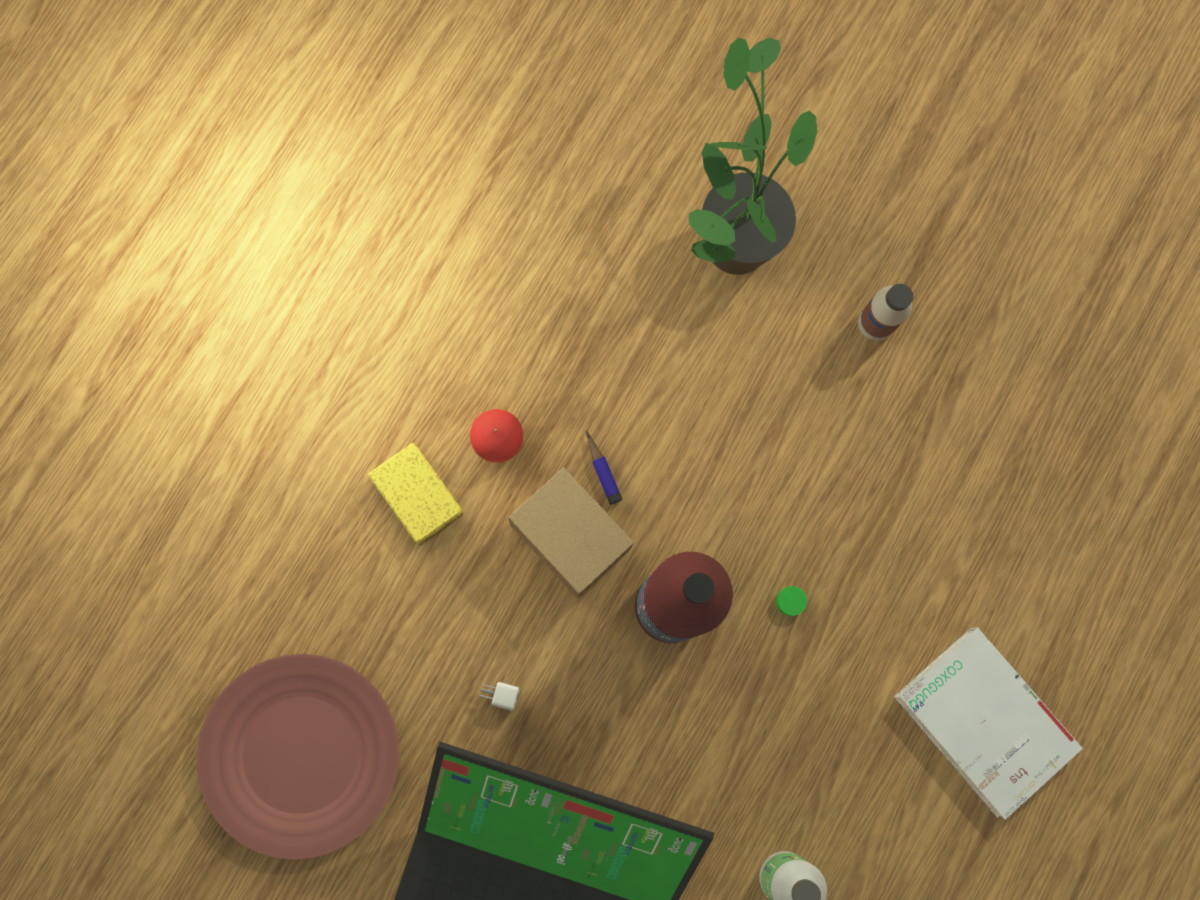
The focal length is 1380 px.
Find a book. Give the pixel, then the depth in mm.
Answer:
(988, 723), 1630 mm

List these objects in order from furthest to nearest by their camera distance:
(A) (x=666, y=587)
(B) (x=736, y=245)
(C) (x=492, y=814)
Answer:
1. (B) (x=736, y=245)
2. (C) (x=492, y=814)
3. (A) (x=666, y=587)

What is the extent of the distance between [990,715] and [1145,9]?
957 millimetres

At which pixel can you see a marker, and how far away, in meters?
[604,473], 1.675 meters

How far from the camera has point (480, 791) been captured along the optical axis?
59.25 inches

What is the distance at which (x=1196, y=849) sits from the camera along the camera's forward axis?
1642 millimetres

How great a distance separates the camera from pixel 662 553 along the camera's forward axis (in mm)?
1678

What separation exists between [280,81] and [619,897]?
109.2cm

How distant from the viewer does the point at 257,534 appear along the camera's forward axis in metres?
1.66

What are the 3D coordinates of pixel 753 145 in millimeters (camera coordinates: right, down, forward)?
(159, -315, 1425)

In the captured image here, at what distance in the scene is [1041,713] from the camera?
1.63m

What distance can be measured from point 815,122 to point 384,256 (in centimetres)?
57.2

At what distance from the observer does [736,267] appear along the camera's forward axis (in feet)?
5.53

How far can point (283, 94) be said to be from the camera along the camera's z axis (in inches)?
69.32

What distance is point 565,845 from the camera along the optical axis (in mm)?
1540

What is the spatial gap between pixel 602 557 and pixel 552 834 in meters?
0.31

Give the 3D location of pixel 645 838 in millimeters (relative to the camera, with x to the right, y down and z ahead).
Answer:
(49, 420, 1491)

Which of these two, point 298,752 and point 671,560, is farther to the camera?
point 298,752

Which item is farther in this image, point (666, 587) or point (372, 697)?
point (372, 697)
